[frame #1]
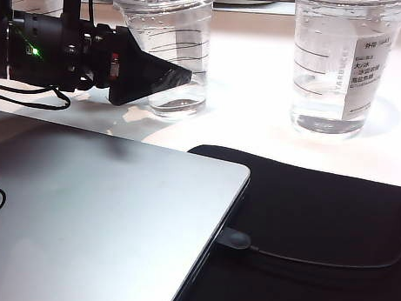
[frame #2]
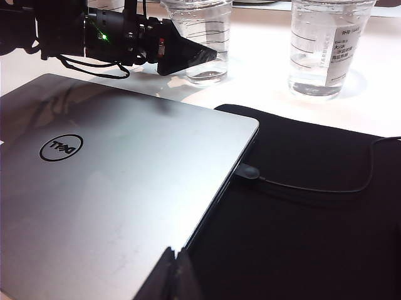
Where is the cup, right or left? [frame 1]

Right

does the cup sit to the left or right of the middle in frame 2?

Right

